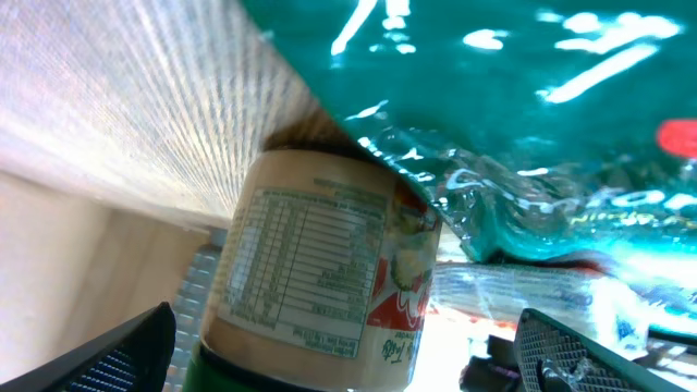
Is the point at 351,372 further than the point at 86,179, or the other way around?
the point at 86,179

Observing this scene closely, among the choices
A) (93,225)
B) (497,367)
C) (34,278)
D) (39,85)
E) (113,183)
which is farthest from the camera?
(93,225)

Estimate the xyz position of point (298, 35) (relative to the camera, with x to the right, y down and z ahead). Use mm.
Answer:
(-7, -25, 54)

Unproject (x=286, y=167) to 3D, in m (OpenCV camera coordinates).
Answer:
(-0.016, -0.008, 0.096)

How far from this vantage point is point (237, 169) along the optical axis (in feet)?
0.494

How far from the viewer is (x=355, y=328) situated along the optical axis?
8.5cm

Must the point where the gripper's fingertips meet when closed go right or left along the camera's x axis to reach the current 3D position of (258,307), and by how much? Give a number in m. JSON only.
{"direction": "left", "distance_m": 0.021}

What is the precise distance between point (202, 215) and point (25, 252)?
1.495 feet

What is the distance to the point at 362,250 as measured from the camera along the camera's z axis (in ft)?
0.291

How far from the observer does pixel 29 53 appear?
8.9cm

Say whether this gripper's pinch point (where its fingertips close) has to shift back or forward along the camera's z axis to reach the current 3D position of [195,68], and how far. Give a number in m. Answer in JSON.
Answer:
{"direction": "back", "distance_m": 0.021}

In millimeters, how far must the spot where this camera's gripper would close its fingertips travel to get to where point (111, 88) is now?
92

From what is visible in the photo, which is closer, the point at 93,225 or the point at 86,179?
the point at 86,179

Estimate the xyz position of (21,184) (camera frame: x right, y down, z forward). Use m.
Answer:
(-0.514, -0.016, 0.554)

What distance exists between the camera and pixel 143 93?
96 millimetres

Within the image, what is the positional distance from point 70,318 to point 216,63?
103.6 cm

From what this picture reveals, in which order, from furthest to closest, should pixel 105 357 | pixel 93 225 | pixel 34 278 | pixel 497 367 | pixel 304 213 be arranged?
1. pixel 93 225
2. pixel 34 278
3. pixel 497 367
4. pixel 304 213
5. pixel 105 357

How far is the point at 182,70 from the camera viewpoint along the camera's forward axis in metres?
0.077

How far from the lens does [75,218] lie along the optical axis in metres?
0.738

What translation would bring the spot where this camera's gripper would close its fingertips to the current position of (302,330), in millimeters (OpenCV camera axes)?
(-10, -3, -12)

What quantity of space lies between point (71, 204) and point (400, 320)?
0.835m

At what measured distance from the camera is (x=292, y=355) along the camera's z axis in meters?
0.081

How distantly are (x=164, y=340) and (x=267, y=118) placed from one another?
0.207 feet

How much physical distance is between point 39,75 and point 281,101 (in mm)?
79

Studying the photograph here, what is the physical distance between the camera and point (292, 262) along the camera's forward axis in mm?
87

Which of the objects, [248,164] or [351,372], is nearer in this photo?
[351,372]
